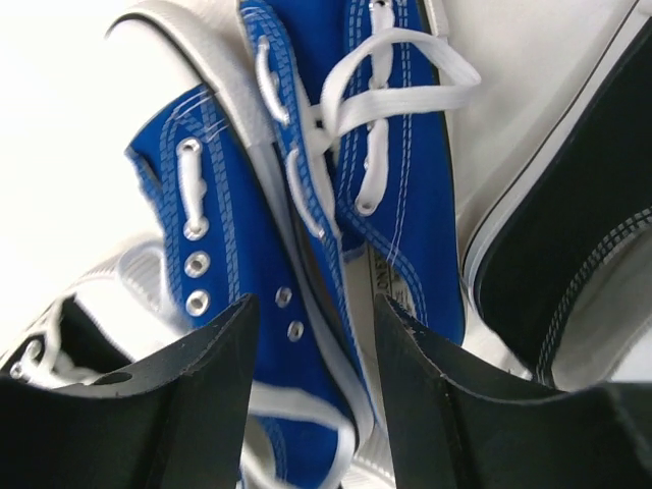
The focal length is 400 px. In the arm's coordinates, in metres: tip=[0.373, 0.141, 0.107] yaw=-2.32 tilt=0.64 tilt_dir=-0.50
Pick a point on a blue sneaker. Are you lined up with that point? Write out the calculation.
Blue sneaker: at (202, 153)
Spot straight below the gripper: (324, 284)
Offset right in the image ≈ -0.057 m
Offset up in the image ≈ 0.052 m
Image right, in the arm's axes = (cos(yaw), sin(yaw)) = (cos(-2.32), sin(-2.32)) = (-0.681, -0.732)
Image up, in the arm's axes = (-sin(yaw), cos(yaw)) = (0.732, -0.681)
Move = offset right × image right + offset up × image up = -0.057 × (-0.681, -0.732) + 0.052 × (0.732, -0.681) = (0.077, 0.006) m
New position = tip + move = (0.373, 0.141) + (0.077, 0.006) = (0.450, 0.147) m
Distance to move = √(0.077² + 0.006²) = 0.077 m
Lined up (within 0.02 m)? 0.077 ≥ 0.02, so no
